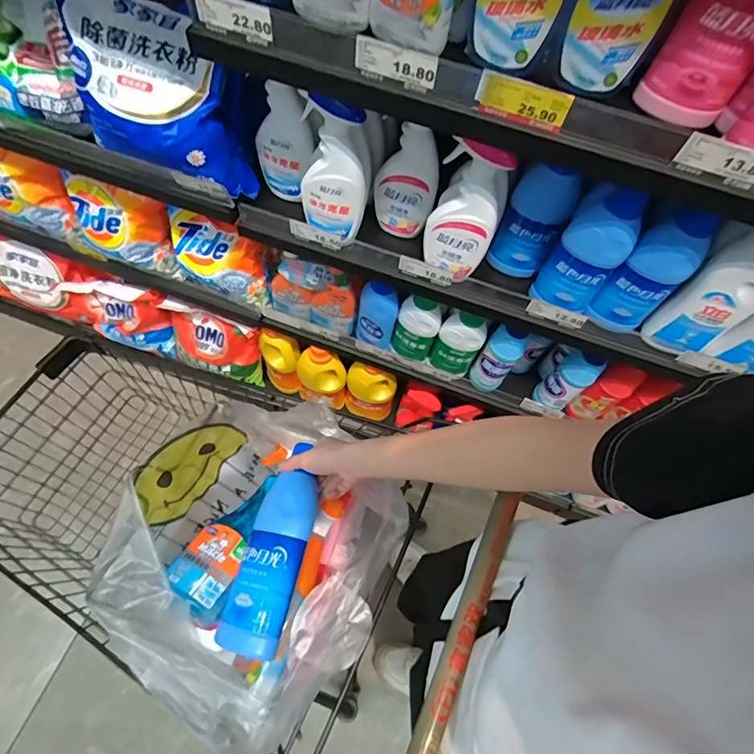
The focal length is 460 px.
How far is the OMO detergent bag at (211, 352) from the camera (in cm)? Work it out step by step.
Edges: (170, 310), (264, 384)
Physical span ~ 32.5 cm
Apparent span = sqrt((264 - 170)**2 + (384 - 310)**2) = 120 px
Distance from the camera = focal length * physical span / apparent span = 460 * 32.5 / 120 = 124.6 cm
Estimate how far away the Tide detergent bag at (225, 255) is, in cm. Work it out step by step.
Edges: (167, 206), (267, 304)
Physical span ~ 30.5 cm
Apparent span = sqrt((267 - 167)**2 + (304 - 206)**2) = 140 px
Distance from the camera = focal length * physical span / apparent span = 460 * 30.5 / 140 = 100.2 cm
